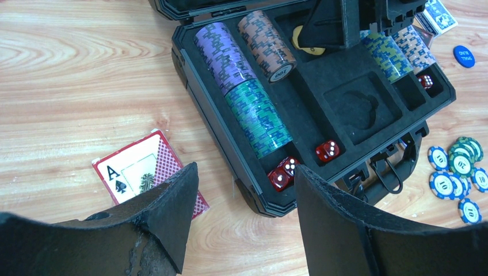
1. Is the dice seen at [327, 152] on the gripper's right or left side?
Right.
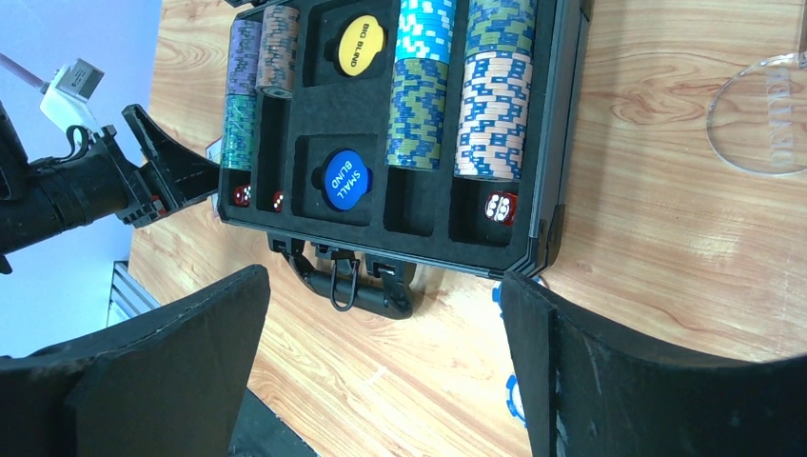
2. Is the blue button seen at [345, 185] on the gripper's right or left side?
Left.
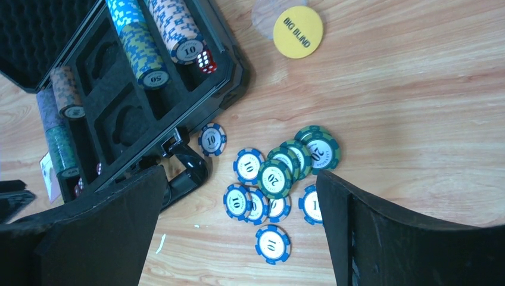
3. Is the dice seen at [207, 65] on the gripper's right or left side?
Left.
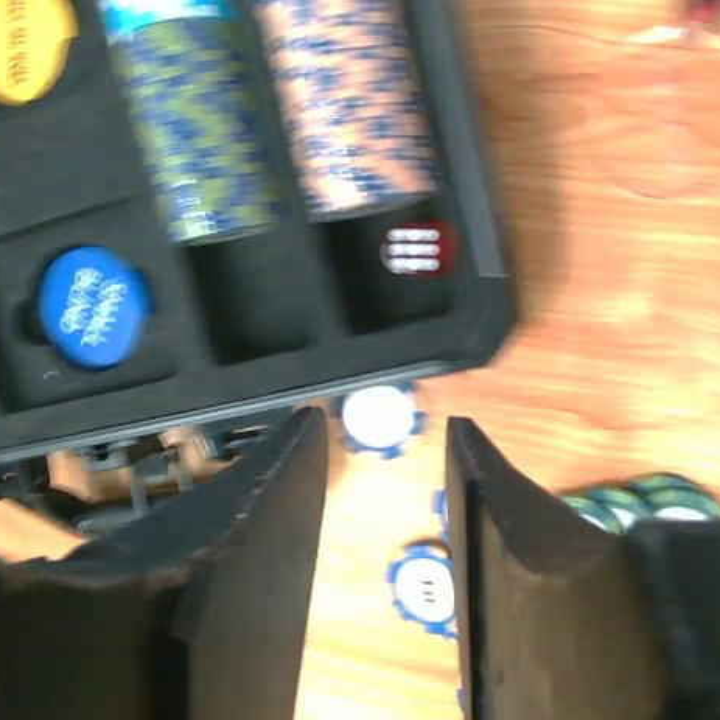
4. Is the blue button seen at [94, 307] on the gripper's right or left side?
Left.
